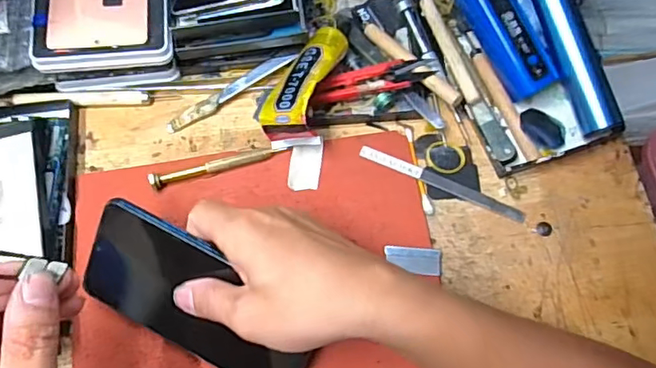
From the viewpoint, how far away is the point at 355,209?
40.0cm

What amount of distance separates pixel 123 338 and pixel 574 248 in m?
0.32

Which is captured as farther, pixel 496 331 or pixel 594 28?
pixel 594 28

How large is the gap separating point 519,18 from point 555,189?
0.13 meters

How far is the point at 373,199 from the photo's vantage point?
402 mm

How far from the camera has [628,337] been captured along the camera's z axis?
36.6cm

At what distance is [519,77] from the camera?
407 mm

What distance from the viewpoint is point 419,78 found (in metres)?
0.42

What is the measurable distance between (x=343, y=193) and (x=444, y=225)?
78mm

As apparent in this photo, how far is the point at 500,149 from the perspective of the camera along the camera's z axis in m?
0.40

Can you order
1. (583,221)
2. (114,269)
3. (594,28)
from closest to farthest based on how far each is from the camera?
(114,269), (583,221), (594,28)

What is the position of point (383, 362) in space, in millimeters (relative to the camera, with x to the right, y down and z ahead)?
(37, 118, 359)

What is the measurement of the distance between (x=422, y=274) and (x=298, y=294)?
4.96 inches

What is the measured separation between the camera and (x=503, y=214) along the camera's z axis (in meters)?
0.40

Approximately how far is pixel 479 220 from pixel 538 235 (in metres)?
0.04

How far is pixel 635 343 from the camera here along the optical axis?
36.4 cm

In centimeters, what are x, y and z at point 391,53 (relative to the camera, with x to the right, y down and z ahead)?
(5.1, -10.4, 43.5)

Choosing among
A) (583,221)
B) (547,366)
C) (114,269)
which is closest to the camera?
(547,366)

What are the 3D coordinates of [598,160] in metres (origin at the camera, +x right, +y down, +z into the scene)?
(0.207, -0.018, 0.415)

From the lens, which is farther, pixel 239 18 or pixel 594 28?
pixel 594 28

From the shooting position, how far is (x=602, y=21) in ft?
1.85

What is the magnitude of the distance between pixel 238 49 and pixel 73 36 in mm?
120

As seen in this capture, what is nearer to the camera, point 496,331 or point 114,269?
point 496,331
